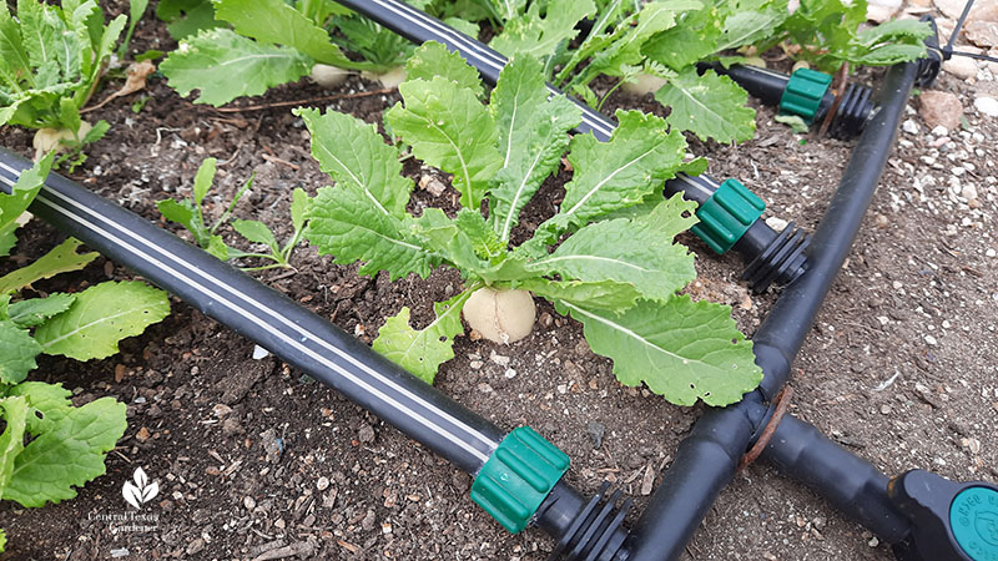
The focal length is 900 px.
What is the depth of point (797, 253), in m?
0.438
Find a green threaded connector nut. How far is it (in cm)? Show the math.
Position in the image: (518, 478)
Edge pixels: (492, 516), (544, 440)
Size in pixels = √((544 − 492)² + (516 − 440)²) = 92 px
True size ≈ 3.6 cm
Depth = focal length × true size ÷ size in pixels = 900 × 3.6 ÷ 92 = 35.2 cm
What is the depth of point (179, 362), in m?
0.427
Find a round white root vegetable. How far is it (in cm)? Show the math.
Position in the image: (500, 314)
Edge pixels: (462, 311), (535, 318)
Size in pixels = √((535 − 462)² + (318 − 311)²) = 73 px
True size ≈ 3.4 cm
Depth = focal length × true size ÷ size in pixels = 900 × 3.4 ÷ 73 = 41.9 cm
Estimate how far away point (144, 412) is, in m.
0.410
